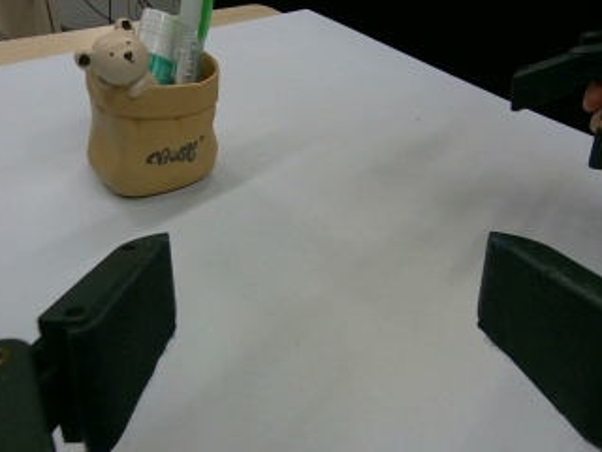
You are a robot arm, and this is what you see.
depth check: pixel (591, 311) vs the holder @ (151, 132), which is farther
The holder @ (151, 132) lies farther out.
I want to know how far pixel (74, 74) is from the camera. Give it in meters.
Roughly 0.364 meters.
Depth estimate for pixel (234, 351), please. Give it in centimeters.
It's 20.3 centimeters away.
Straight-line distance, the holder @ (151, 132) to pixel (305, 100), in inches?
It's about 8.3 inches.
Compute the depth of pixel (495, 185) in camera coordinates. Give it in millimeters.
363 millimeters or so.
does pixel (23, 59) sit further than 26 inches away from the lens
No
